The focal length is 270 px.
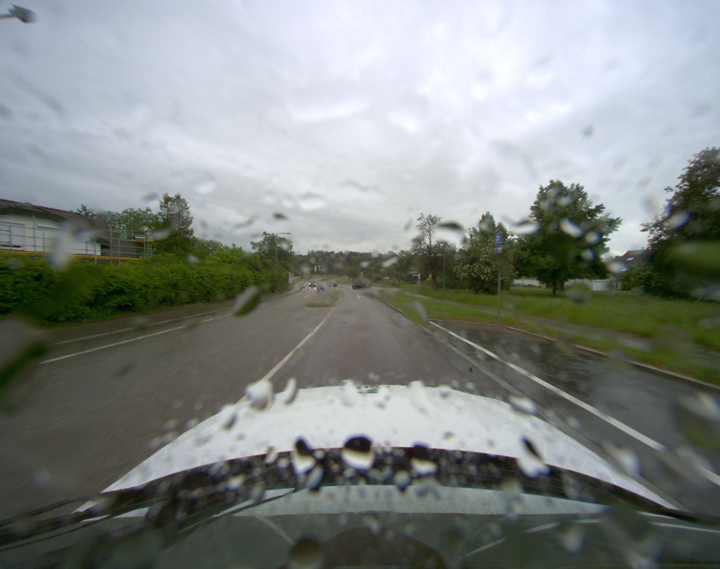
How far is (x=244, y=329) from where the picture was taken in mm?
9858

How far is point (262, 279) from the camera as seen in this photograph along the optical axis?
30.3 meters

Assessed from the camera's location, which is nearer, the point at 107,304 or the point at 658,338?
the point at 658,338

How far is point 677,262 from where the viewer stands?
17.7 metres

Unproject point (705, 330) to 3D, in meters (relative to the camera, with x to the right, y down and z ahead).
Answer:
(8.12, 1.11, 6.41)

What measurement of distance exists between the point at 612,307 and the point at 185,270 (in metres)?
21.6

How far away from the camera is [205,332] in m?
9.32

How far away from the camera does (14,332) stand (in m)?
7.89

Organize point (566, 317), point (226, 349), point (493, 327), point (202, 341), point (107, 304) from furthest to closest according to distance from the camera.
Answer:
1. point (107, 304)
2. point (566, 317)
3. point (493, 327)
4. point (202, 341)
5. point (226, 349)

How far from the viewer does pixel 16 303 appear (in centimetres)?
812

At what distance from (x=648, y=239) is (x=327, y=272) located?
21.3 metres

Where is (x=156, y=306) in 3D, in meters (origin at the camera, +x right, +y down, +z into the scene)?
(-11.00, 1.22, 14.22)

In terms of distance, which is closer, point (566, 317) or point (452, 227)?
point (566, 317)

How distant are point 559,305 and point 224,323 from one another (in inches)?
578

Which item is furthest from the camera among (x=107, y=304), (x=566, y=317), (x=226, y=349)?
(x=107, y=304)

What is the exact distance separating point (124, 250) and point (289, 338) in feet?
83.9

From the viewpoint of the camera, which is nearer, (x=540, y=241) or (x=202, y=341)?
(x=202, y=341)

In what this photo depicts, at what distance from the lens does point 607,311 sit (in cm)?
978

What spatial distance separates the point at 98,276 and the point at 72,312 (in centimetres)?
169

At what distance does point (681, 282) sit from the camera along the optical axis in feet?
65.7

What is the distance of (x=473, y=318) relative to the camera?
33.1 feet

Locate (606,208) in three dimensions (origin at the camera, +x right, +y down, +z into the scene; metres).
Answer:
(17.78, -5.43, 19.81)

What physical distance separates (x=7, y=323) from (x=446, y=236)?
2861 centimetres
